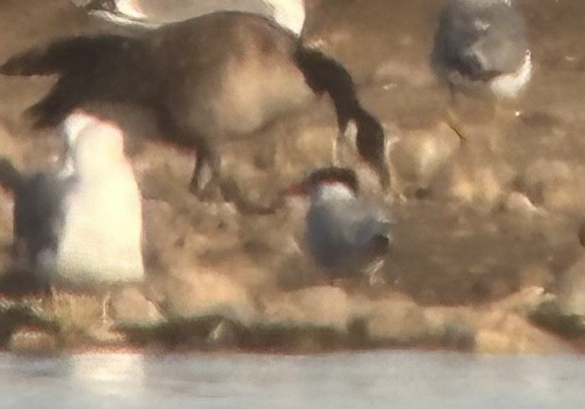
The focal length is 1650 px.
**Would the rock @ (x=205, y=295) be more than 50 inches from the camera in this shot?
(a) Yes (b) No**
a

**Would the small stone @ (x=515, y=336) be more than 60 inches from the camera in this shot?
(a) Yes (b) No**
a

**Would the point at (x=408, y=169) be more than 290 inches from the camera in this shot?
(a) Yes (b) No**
b

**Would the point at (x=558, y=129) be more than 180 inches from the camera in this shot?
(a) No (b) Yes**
a

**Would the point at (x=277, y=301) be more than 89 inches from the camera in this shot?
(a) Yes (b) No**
a

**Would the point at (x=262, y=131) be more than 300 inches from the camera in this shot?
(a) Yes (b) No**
b

